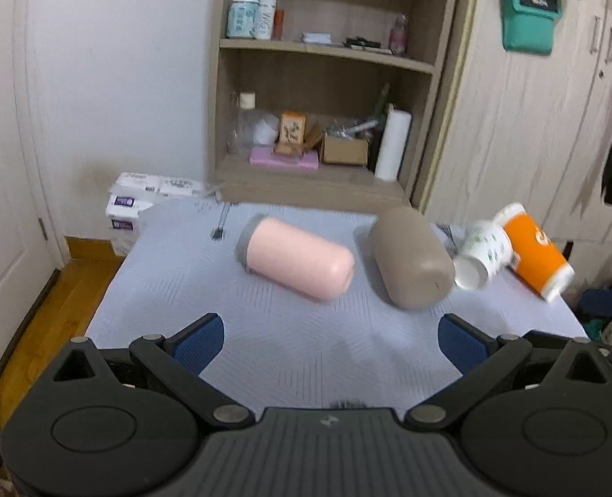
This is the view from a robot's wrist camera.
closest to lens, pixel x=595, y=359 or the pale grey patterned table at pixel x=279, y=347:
Pixel x=595, y=359.
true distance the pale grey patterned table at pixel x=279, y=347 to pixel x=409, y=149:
0.633 metres.
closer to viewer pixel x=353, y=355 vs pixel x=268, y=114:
Pixel x=353, y=355.
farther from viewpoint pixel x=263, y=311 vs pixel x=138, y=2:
Pixel x=138, y=2.
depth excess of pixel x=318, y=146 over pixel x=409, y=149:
0.115 metres.
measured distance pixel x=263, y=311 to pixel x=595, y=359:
0.288 metres.
